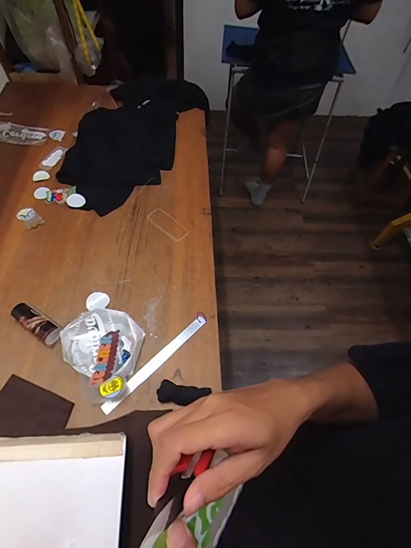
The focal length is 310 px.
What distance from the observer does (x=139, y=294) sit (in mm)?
883

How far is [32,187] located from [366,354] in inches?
44.55

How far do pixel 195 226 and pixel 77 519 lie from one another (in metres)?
0.784

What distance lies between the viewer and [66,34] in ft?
4.156

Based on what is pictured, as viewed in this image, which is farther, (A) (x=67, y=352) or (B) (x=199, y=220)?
(B) (x=199, y=220)

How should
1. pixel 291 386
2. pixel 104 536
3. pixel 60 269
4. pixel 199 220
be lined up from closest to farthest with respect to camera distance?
pixel 291 386 < pixel 104 536 < pixel 60 269 < pixel 199 220

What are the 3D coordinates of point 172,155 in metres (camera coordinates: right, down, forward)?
(-0.129, -0.458, 1.179)

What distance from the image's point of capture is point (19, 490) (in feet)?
1.624

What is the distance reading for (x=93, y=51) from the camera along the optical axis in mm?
1330

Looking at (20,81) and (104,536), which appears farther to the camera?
(20,81)

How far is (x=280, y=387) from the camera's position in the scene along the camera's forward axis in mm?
281

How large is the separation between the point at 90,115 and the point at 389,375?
1384 millimetres

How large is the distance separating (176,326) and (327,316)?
119.4cm

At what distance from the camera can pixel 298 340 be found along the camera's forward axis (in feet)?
5.599

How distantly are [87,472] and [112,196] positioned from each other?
829 millimetres

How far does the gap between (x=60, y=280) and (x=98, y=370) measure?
313 mm

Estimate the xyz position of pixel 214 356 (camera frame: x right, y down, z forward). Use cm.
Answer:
(2.3, 21.9, 80.8)

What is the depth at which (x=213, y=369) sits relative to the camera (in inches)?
31.09

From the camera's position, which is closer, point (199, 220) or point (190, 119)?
point (199, 220)

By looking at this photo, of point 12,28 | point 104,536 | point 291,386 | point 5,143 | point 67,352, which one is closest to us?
point 291,386

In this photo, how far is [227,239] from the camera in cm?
191.1

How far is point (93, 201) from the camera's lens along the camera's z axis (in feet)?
3.437

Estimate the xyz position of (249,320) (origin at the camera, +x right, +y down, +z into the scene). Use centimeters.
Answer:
(24.8, 26.3, 171.6)
